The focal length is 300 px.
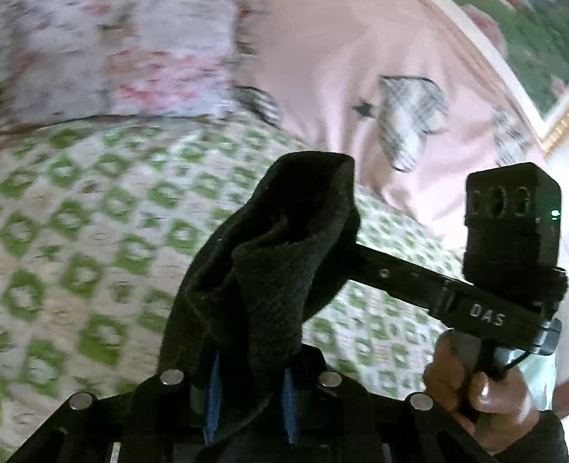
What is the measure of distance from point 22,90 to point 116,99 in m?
0.128

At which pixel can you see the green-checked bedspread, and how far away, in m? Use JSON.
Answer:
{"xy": [12, 256], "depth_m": 0.185}

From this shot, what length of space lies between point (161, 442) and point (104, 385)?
0.627 feet

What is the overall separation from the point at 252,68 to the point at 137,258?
1.324ft

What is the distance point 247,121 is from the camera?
0.513 m

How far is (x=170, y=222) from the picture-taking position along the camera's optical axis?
325mm

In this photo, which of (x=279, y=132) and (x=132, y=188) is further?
(x=279, y=132)

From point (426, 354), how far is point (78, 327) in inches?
19.92

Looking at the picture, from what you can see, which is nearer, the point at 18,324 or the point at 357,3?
the point at 18,324

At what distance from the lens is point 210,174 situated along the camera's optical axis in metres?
0.405

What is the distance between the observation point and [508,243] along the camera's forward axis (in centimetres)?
15.3

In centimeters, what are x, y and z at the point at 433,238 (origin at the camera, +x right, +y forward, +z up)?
(38.5, 71.3, -1.4)

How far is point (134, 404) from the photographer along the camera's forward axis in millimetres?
61

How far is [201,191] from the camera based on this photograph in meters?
0.380

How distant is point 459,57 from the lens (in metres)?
0.510

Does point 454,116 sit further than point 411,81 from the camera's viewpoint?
Yes

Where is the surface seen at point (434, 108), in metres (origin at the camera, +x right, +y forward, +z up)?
(0.309, 0.527, 0.249)

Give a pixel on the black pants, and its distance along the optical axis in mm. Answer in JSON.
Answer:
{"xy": [272, 285], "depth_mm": 83}

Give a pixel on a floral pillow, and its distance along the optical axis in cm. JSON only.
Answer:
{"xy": [110, 39], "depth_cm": 26.9}

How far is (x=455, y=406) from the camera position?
6.18 inches

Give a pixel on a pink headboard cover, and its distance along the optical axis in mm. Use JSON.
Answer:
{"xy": [356, 34], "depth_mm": 443}
